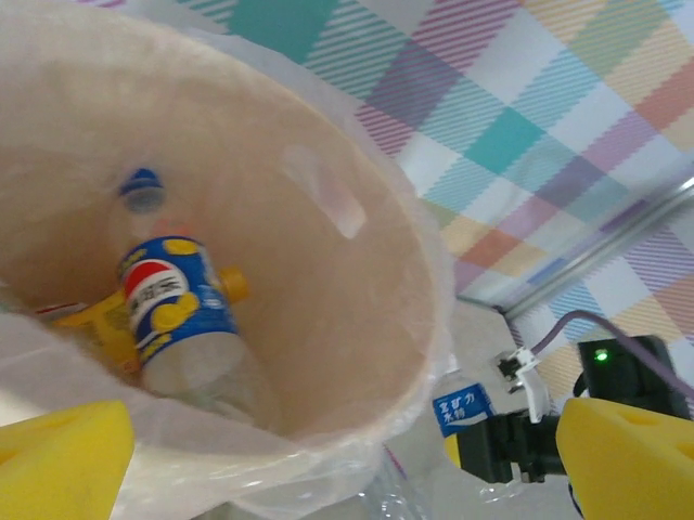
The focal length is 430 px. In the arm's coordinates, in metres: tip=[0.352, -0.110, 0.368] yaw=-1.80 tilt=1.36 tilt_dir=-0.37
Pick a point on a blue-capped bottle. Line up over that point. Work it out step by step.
Blue-capped bottle: at (196, 360)
Where the gripper would land: (246, 495)
Offset right in the image ≈ -0.010 m
Offset up in the image ≈ 0.084 m
Image right, in the arm's axes = (cos(yaw), sin(yaw)) = (cos(-1.80), sin(-1.80)) = (-0.227, -0.974)
Image up, in the arm's axes = (-sin(yaw), cos(yaw)) = (0.974, -0.227)
Move = offset right × image right + offset up × image up = -0.010 × (-0.227, -0.974) + 0.084 × (0.974, -0.227) = (0.084, -0.009) m
New position = tip + move = (0.352, -0.110) + (0.084, -0.009) = (0.436, -0.119) m
Distance to move = √(0.084² + (-0.009)²) = 0.084 m
Lined up to begin with (within 0.02 m)? 0.084 ≥ 0.02, so no
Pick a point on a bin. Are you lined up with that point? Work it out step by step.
Bin: at (110, 94)
Where the gripper would land: (246, 495)
Offset right in the image ≈ -0.118 m
Offset up in the image ≈ 0.226 m
Image right, in the arm's axes = (cos(yaw), sin(yaw)) = (cos(-1.80), sin(-1.80)) = (-0.227, -0.974)
Image up, in the arm's axes = (-sin(yaw), cos(yaw)) = (0.974, -0.227)
Move = offset right × image right + offset up × image up = -0.118 × (-0.227, -0.974) + 0.226 × (0.974, -0.227) = (0.247, 0.064) m
New position = tip + move = (0.352, -0.110) + (0.247, 0.064) = (0.599, -0.046) m
Distance to move = √(0.247² + 0.064²) = 0.255 m
Lined up (within 0.02 m)? 0.255 ≥ 0.02, so no
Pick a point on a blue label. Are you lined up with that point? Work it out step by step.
Blue label: at (177, 302)
Where the gripper would land: (246, 495)
Offset right in the image ≈ -0.029 m
Offset up in the image ≈ 0.114 m
Image right, in the arm's axes = (cos(yaw), sin(yaw)) = (cos(-1.80), sin(-1.80)) = (-0.227, -0.974)
Image up, in the arm's axes = (-sin(yaw), cos(yaw)) = (0.974, -0.227)
Move = offset right × image right + offset up × image up = -0.029 × (-0.227, -0.974) + 0.114 × (0.974, -0.227) = (0.118, 0.002) m
New position = tip + move = (0.352, -0.110) + (0.118, 0.002) = (0.470, -0.108) m
Distance to move = √(0.118² + 0.002²) = 0.118 m
Lined up (within 0.02 m)? 0.118 ≥ 0.02, so no
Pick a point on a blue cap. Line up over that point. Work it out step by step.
Blue cap: at (143, 178)
Where the gripper would land: (246, 495)
Offset right in the image ≈ -0.083 m
Offset up in the image ≈ 0.236 m
Image right, in the arm's axes = (cos(yaw), sin(yaw)) = (cos(-1.80), sin(-1.80)) = (-0.227, -0.974)
Image up, in the arm's axes = (-sin(yaw), cos(yaw)) = (0.974, -0.227)
Move = offset right × image right + offset up × image up = -0.083 × (-0.227, -0.974) + 0.236 × (0.974, -0.227) = (0.249, 0.027) m
New position = tip + move = (0.352, -0.110) + (0.249, 0.027) = (0.601, -0.083) m
Distance to move = √(0.249² + 0.027²) = 0.250 m
Lined up to begin with (within 0.02 m)? 0.250 ≥ 0.02, so no
